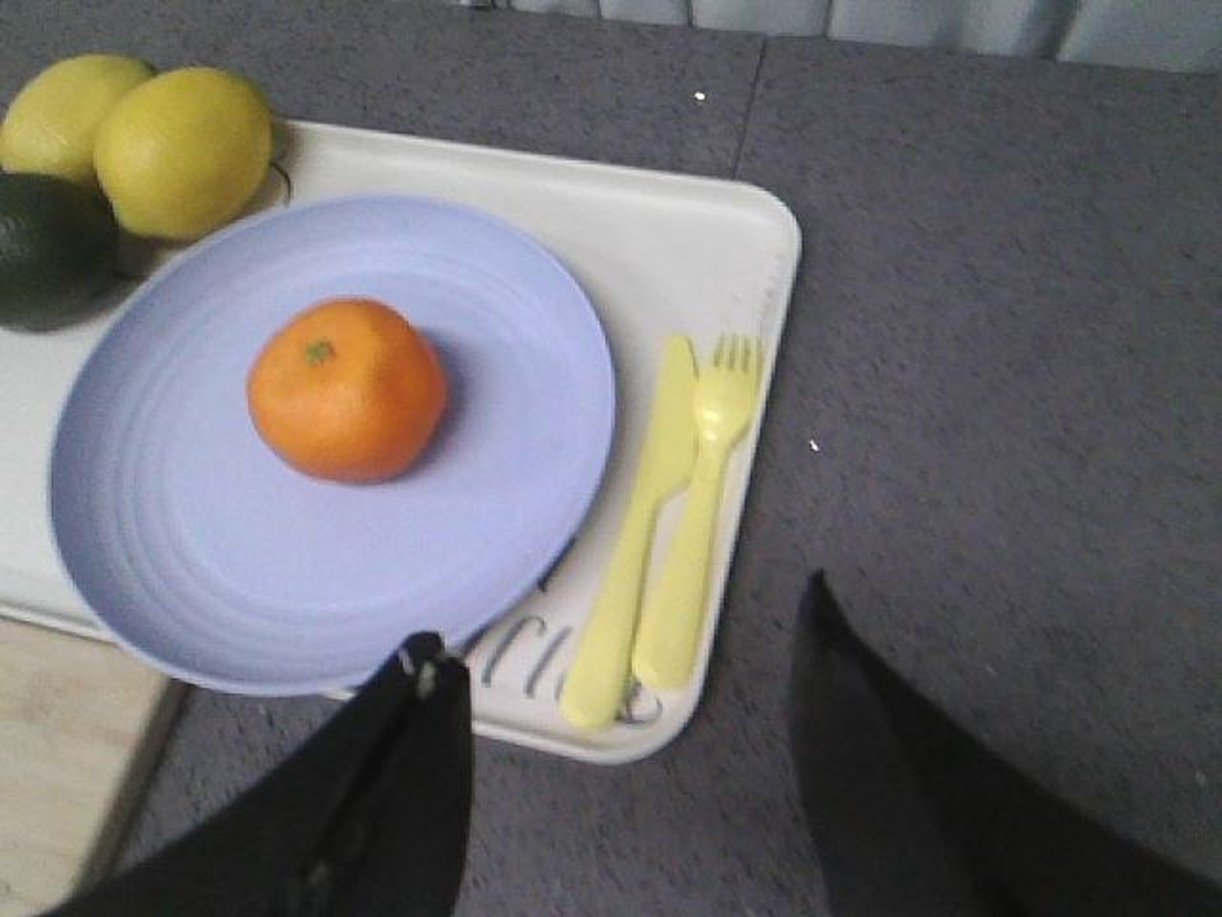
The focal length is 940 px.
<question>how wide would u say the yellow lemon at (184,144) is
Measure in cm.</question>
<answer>roughly 8.2 centimetres</answer>
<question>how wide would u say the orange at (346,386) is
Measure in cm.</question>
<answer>roughly 6.8 centimetres</answer>
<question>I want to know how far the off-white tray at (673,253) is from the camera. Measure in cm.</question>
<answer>roughly 42.2 centimetres</answer>
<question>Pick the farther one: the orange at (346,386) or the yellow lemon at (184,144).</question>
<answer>the yellow lemon</answer>
